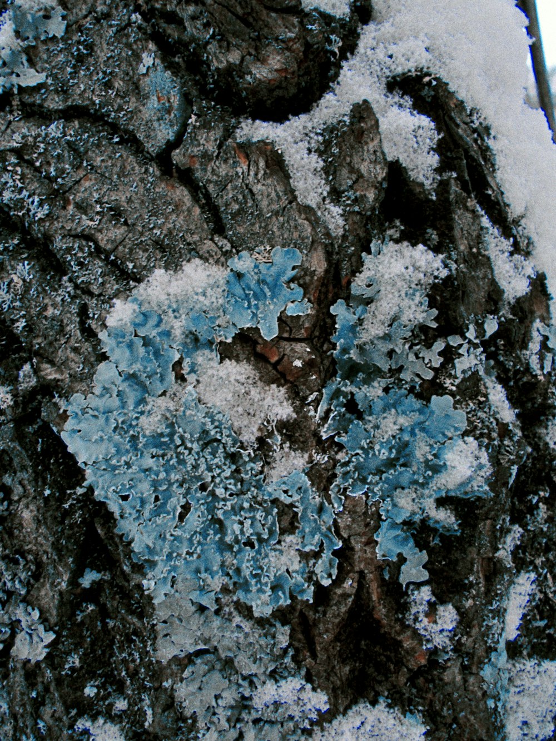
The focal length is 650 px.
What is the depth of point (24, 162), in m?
0.144
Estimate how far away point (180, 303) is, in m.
0.139
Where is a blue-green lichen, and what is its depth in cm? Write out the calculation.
Position in the image: (199, 456)
Edge pixels: (155, 311), (256, 613)
Size in the image = sqrt((256 - 155)^2 + (613 - 311)^2) = 318 px
Actual size ≈ 6.8 cm
Depth = focal length * actual size / size in the image = 650 * 6.8 / 318 = 13.9 cm
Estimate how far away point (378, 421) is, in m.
0.140
